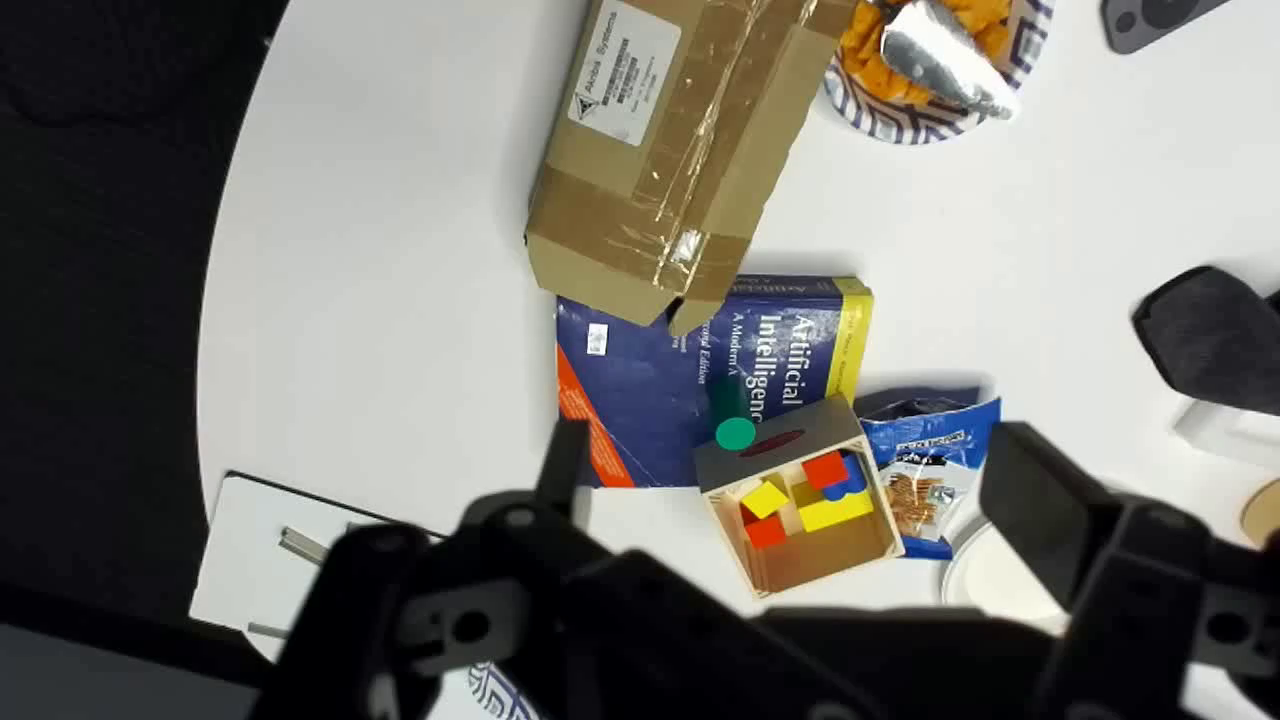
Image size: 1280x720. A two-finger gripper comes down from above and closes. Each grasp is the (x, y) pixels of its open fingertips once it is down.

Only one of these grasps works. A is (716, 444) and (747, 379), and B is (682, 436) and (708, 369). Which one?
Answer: A

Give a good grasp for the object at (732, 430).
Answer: [[695, 414], [764, 408]]

